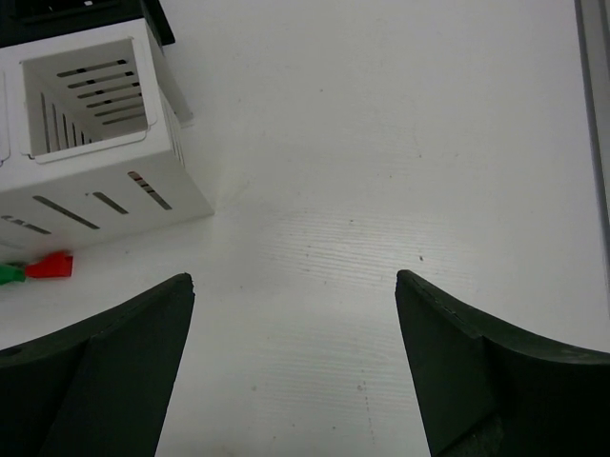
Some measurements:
The correct sideways move for the gripper to line up with the black bin at pixel column 29, row 21 is to the left.
The correct sideways move for the gripper to avoid the white container at pixel column 93, row 109 is to the right.
Toward the white container at pixel column 93, row 109, the black bin at pixel column 29, row 21 must move in the image in this vertical direction: down.
